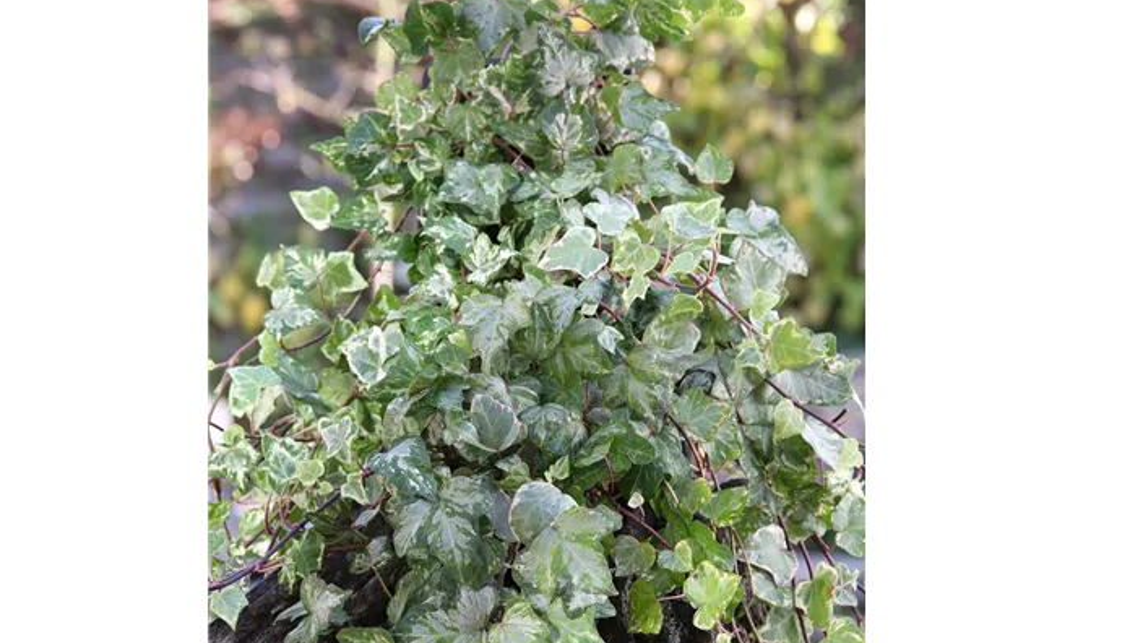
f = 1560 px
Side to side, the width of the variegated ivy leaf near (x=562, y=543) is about 2 in.
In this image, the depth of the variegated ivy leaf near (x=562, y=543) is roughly 30 in.
